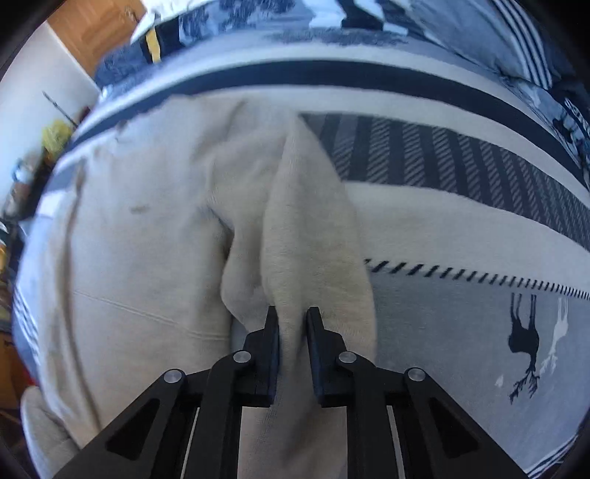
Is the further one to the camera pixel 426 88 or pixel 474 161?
pixel 426 88

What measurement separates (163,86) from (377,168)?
1.584ft

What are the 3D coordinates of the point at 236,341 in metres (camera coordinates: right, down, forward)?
(-0.041, 0.063, 0.150)

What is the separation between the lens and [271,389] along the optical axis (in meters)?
0.066

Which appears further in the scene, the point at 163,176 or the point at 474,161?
the point at 163,176

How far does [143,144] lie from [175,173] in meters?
0.122

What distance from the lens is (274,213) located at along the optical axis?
141mm

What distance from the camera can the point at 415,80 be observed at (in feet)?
0.690

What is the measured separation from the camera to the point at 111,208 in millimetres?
218

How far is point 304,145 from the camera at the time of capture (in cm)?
17.0

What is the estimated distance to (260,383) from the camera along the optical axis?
67 mm

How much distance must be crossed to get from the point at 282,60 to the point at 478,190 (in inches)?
13.20

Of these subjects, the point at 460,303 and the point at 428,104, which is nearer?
the point at 460,303

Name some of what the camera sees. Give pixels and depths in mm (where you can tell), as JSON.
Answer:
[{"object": "bedspread", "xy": [460, 228], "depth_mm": 147}, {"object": "sweatshirt", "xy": [147, 240], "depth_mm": 187}, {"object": "wooden door", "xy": [99, 33]}]

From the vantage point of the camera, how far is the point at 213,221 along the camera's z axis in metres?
0.177

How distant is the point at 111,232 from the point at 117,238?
2.0 cm

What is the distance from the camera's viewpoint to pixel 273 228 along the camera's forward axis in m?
0.136

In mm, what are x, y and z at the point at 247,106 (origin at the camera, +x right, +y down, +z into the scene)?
(-55, -176, 228)
